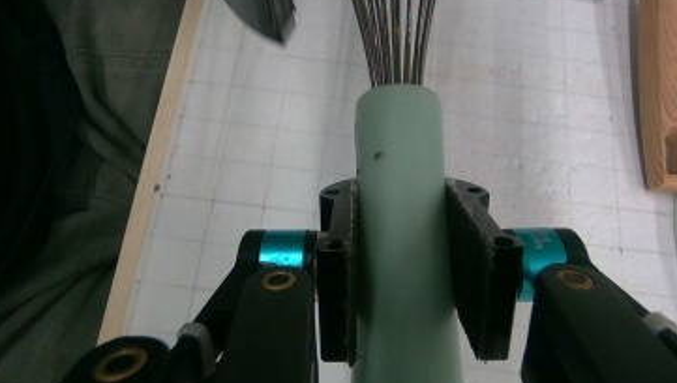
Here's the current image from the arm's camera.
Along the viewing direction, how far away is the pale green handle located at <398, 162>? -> around 0.082 m
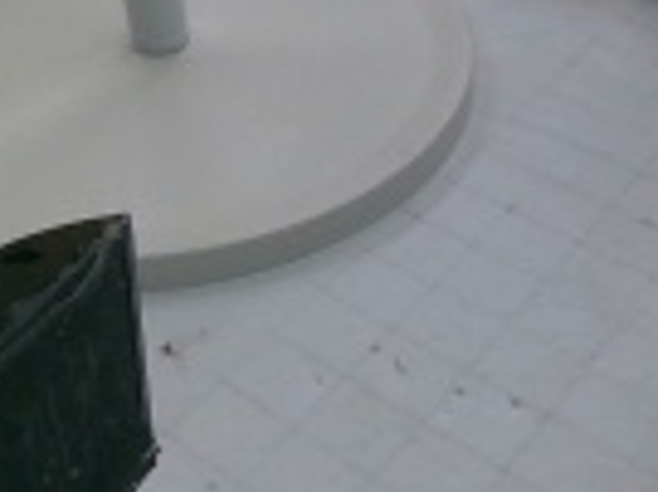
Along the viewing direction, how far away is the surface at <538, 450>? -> around 0.249 m
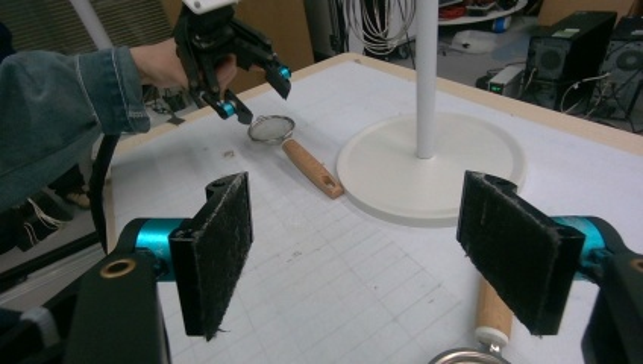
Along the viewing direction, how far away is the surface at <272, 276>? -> around 0.301 m
